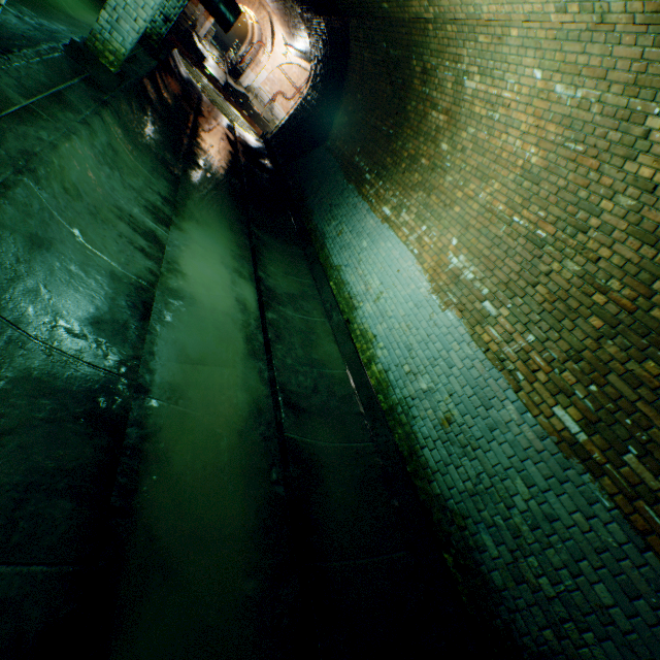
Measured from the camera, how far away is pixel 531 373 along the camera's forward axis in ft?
12.1

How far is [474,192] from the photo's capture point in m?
5.10

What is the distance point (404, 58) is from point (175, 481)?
8.30 metres

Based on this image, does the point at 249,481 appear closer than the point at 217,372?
Yes

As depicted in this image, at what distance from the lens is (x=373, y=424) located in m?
4.61

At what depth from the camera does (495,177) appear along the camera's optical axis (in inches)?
187

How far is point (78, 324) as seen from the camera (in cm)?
251

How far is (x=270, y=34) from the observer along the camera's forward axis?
23.4m

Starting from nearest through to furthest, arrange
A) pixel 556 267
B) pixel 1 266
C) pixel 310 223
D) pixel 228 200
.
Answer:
pixel 1 266 → pixel 556 267 → pixel 228 200 → pixel 310 223

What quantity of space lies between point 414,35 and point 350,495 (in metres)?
7.72

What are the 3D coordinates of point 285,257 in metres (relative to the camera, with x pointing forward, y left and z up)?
(7.36, 1.00, 1.62)

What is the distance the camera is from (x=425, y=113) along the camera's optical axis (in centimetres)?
635

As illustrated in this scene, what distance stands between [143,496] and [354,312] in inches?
174

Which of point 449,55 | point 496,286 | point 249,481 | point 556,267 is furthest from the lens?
point 449,55

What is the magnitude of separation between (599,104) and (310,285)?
4.91m

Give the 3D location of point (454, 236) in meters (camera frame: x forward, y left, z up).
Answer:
(5.23, -1.97, 1.48)

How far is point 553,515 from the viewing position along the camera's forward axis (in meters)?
3.05

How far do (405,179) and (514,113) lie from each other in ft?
8.23

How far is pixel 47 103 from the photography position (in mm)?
3475

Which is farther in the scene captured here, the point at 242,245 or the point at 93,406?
the point at 242,245

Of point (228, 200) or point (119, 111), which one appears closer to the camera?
point (119, 111)

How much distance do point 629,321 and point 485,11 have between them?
3.95 meters

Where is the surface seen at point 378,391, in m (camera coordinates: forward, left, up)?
(4.94, -0.73, -0.92)
